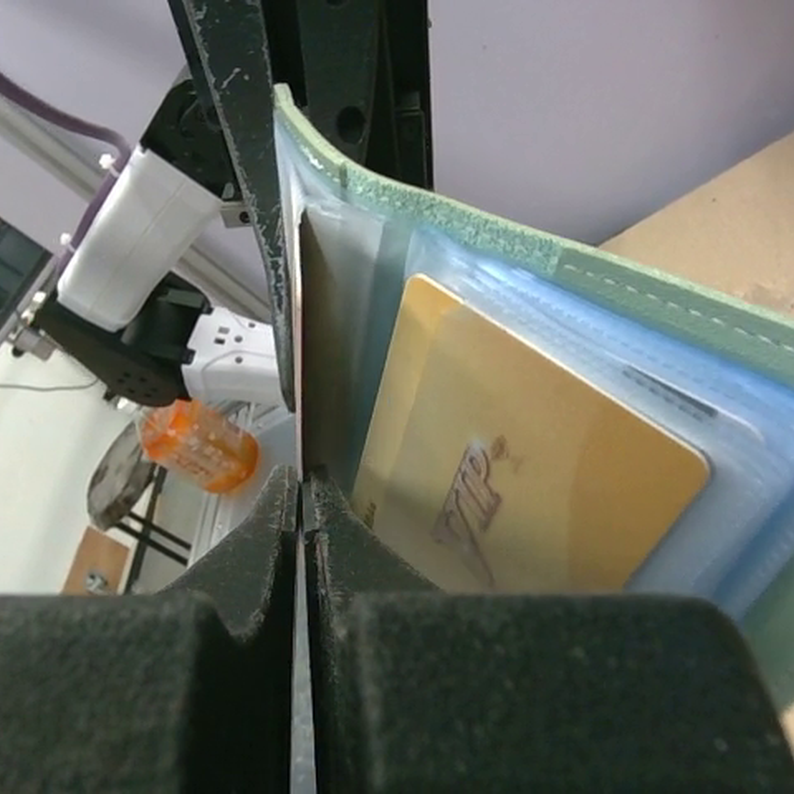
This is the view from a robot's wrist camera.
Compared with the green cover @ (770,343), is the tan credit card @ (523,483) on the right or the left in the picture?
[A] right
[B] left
B
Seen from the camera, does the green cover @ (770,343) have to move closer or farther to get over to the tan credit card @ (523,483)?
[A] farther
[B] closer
A
